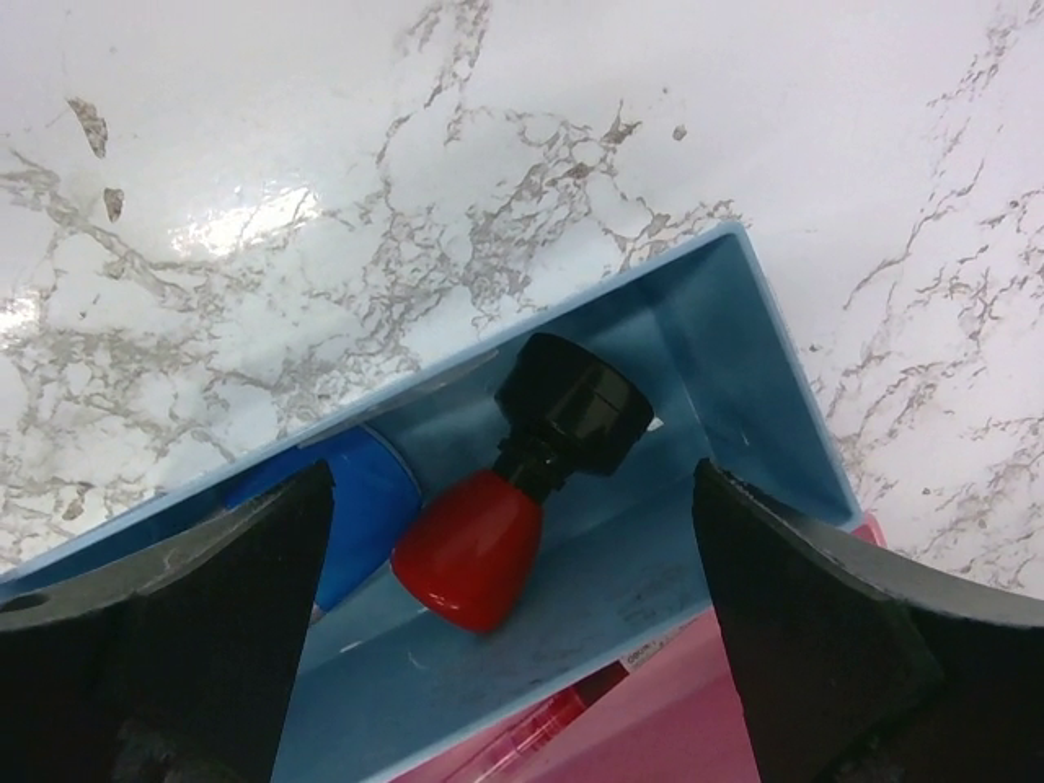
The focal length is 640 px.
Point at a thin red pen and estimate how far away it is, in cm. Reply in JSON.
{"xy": [563, 718], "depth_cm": 20.7}
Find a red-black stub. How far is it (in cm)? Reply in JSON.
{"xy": [506, 498], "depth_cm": 16.5}
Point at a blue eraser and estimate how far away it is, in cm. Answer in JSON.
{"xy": [362, 506], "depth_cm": 17.4}
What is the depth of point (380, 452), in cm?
17.5
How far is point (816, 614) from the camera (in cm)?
8.8
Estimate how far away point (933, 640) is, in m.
0.06
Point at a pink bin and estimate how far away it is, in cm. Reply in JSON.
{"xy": [685, 718], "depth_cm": 20.9}
